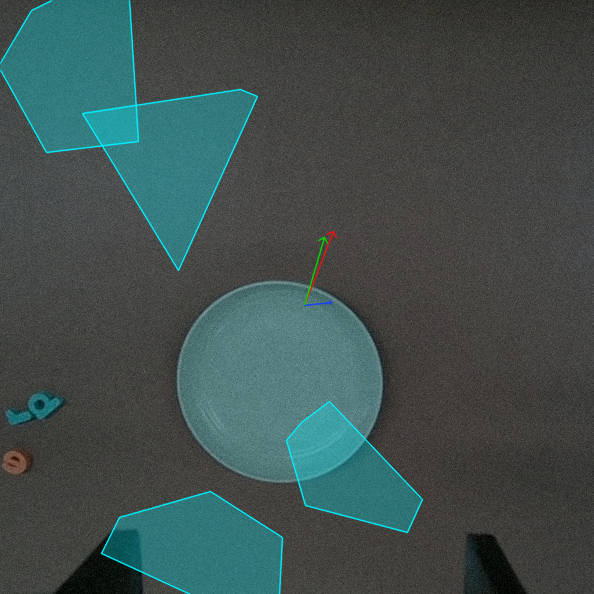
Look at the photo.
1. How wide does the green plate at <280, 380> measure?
199 mm
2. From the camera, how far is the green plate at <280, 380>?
549 mm
